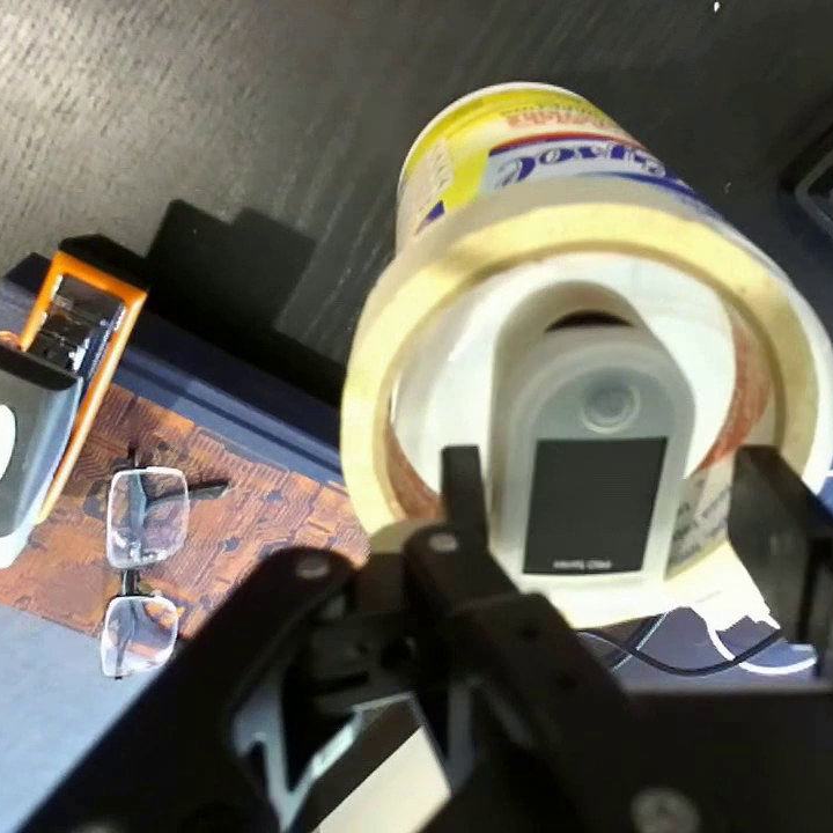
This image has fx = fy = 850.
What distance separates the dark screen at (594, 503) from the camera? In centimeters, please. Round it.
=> 17 centimeters
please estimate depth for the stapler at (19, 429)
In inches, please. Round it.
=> 11 inches
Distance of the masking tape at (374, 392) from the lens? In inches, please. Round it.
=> 7 inches
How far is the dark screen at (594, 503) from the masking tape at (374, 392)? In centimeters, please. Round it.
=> 5 centimeters
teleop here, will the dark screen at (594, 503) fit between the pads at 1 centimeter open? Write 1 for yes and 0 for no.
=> 0
